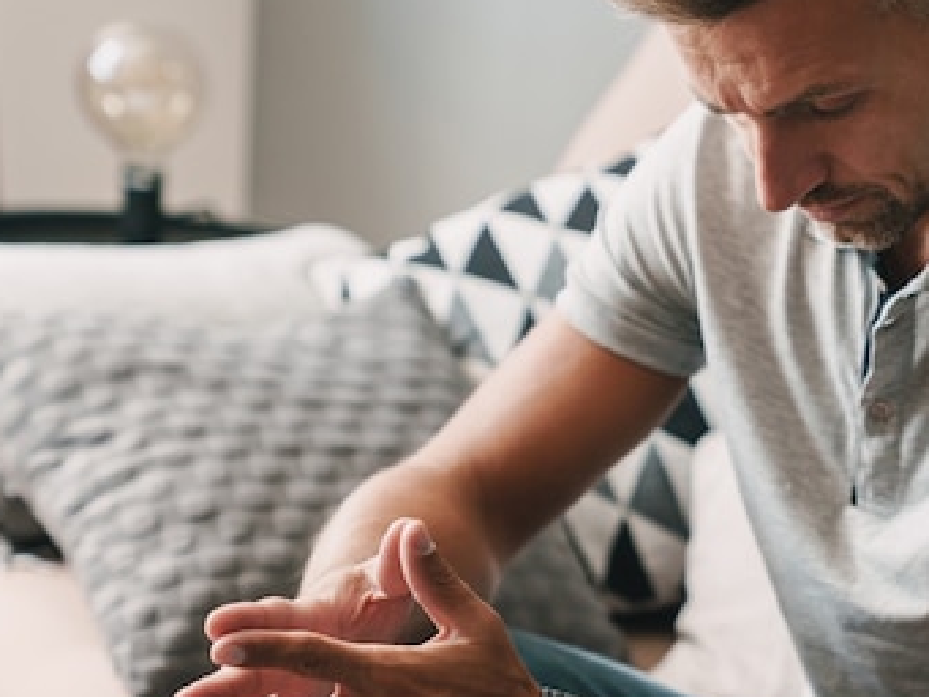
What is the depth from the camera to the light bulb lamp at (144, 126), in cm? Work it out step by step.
Opposite edges: (185, 42), (123, 240)
Physical size across the line of sight ≈ 25.9 cm
Apparent size = sqrt((185 - 123)^2 + (240 - 42)^2) = 207 px
Focal length ≈ 2130 px
Depth = focal length * physical size / apparent size = 2130 * 25.9 / 207 = 266.5 cm
